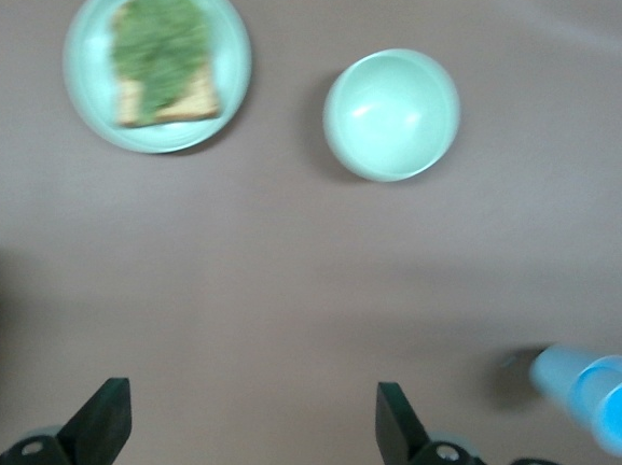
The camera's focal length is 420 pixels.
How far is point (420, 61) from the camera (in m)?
0.444
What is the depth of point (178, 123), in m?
0.487
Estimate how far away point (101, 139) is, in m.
0.497
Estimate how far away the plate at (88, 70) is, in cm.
50.1
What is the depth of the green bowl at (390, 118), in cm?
45.0
